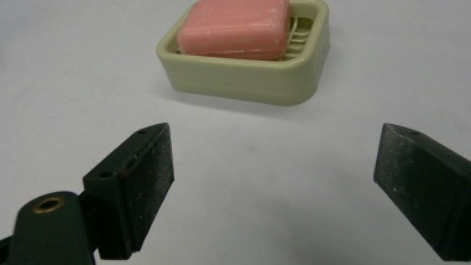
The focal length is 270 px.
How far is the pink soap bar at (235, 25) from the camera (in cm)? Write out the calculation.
Actual size: about 7.5 cm
Edges: (182, 25), (288, 25)
Size in the image = 288 - 182 = 106 px
Depth = focal length * actual size / size in the image = 270 * 7.5 / 106 = 19.1 cm
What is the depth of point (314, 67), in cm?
17.7
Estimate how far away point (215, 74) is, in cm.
18.9
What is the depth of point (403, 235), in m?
0.125
